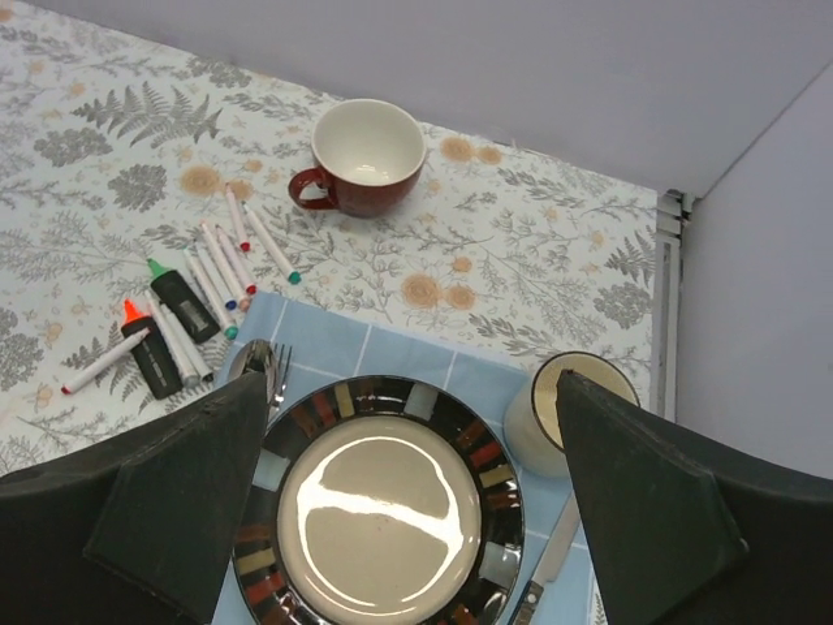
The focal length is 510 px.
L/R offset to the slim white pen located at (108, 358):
Left 25.5 centimetres.
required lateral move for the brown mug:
Left.
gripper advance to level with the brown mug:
40.0 centimetres.
